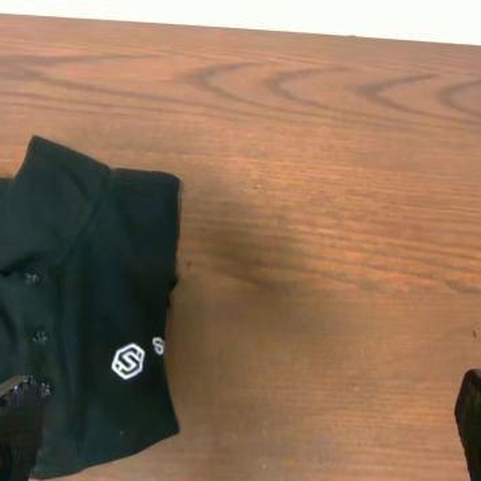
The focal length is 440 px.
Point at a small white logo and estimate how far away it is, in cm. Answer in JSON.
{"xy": [128, 356], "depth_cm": 29.7}
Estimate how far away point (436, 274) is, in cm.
38.8
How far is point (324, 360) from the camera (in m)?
0.34
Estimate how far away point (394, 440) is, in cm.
31.7
